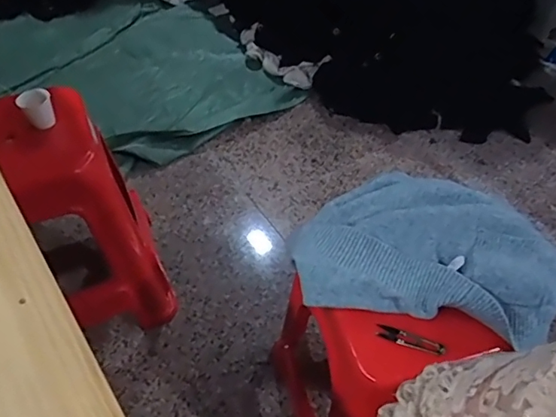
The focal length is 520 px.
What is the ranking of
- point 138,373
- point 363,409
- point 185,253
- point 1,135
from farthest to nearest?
point 185,253
point 138,373
point 1,135
point 363,409

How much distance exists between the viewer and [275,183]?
5.401 feet

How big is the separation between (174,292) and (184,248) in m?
0.150

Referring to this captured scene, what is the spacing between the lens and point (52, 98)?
3.561 ft

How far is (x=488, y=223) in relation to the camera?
79.9 centimetres

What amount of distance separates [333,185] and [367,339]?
3.041ft

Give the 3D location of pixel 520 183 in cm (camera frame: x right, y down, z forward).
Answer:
(78.4, -8.2, 165.4)

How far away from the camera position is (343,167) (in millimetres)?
1692

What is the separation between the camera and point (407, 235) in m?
0.811

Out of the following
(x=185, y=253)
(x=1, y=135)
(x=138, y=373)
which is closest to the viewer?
(x=1, y=135)

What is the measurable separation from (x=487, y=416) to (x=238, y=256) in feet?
3.942

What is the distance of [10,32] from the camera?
7.217 ft

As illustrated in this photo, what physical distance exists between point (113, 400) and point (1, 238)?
0.253 metres

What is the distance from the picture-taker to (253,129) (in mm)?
1814

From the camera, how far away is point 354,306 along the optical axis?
30.86 inches

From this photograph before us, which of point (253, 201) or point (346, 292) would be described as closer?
point (346, 292)

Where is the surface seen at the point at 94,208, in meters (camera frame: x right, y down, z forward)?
(-0.365, 0.001, 1.057)

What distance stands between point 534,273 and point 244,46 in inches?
62.96

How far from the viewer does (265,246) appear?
1.492m

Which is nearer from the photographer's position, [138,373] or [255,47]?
[138,373]

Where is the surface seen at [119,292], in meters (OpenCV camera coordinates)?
(-0.356, 0.188, 1.190)

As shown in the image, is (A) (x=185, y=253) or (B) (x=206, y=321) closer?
(B) (x=206, y=321)

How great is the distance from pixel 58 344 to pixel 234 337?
818 millimetres
